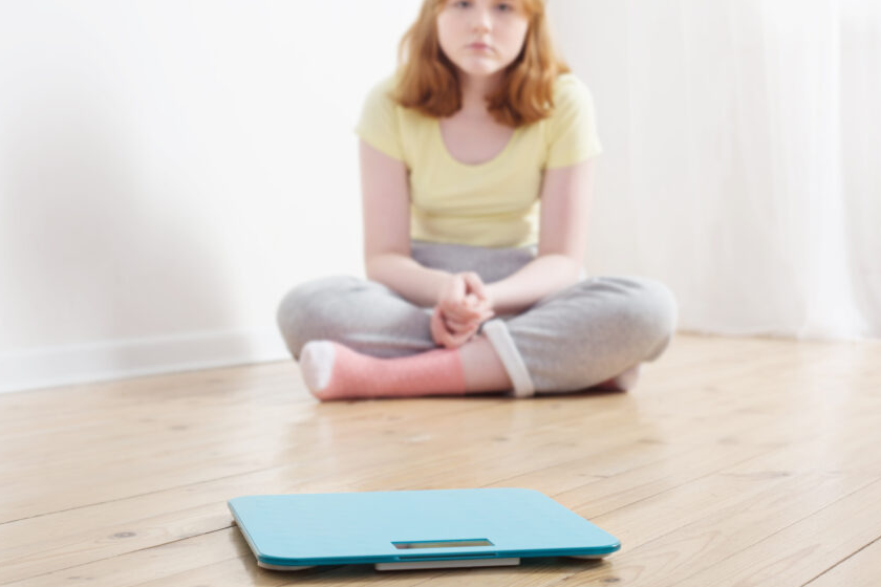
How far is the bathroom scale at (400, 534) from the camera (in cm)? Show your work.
Edges: (240, 534), (594, 524)
Actual size ≈ 24.0 cm
Size in pixels = √((594 - 240)² + (534 - 524)²) = 354 px
Focal length ≈ 1140 px
Distance = focal length × actual size / size in pixels = 1140 × 24.0 / 354 = 77.3 cm
